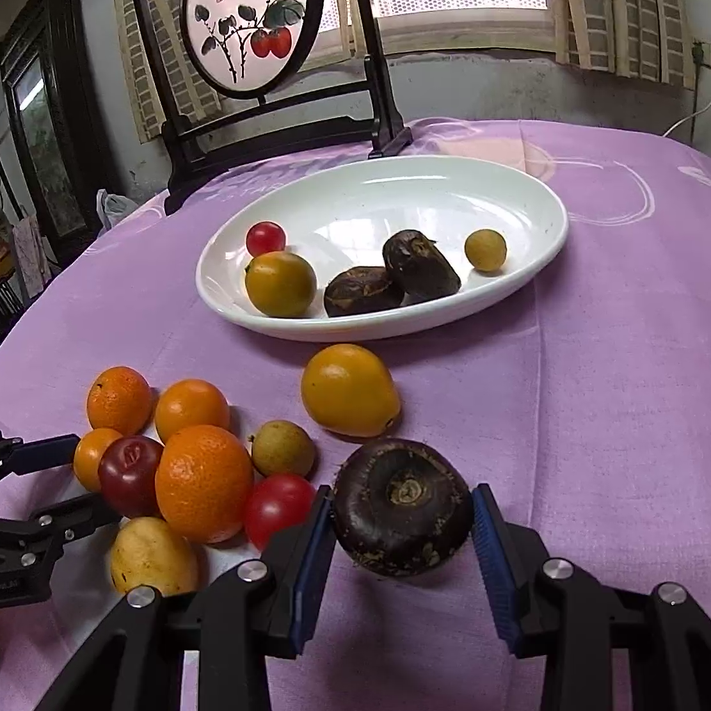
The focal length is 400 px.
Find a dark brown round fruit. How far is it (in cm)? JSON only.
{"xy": [403, 505], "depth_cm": 10.7}
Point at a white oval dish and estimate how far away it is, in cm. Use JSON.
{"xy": [339, 216], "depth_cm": 31.0}
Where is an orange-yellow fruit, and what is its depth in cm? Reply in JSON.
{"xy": [189, 401], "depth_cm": 15.5}
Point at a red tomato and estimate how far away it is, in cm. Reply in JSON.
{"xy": [282, 499], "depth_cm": 12.6}
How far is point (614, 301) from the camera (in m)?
0.195
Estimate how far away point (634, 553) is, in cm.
11.4
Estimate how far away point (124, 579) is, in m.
0.105
